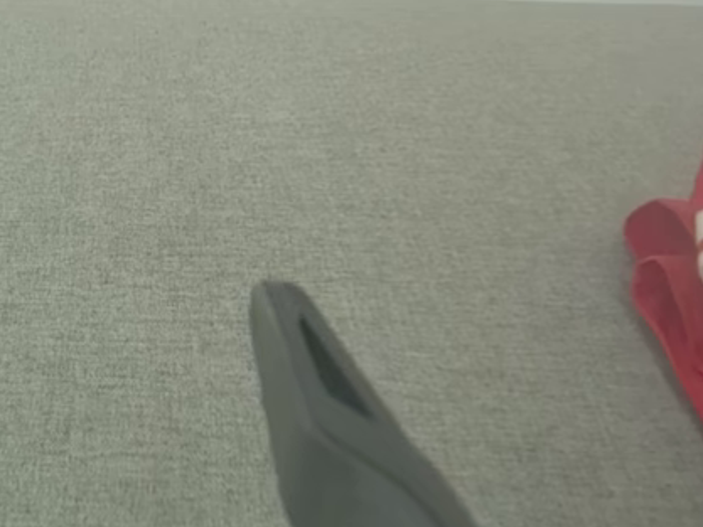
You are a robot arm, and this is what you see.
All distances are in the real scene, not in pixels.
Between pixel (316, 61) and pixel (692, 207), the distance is 0.172 metres.
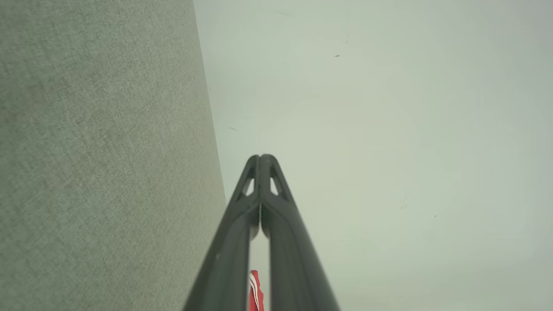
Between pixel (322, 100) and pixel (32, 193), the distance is 0.484 metres.
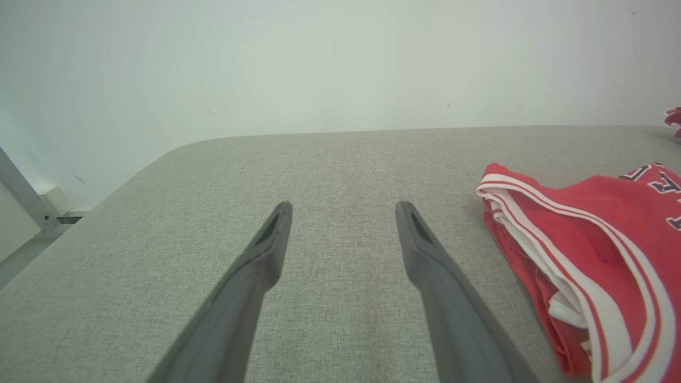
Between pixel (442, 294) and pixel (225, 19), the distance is 0.687 metres.
